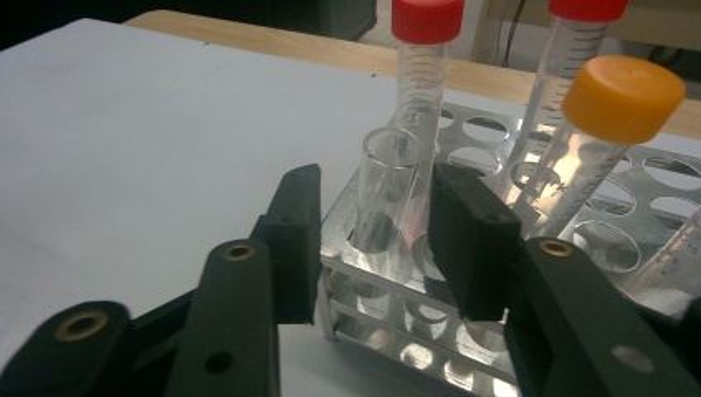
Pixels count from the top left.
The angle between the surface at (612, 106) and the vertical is 22°.
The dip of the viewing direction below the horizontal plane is 47°.
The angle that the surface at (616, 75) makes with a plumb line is 84°.
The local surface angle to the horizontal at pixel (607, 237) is 2°.
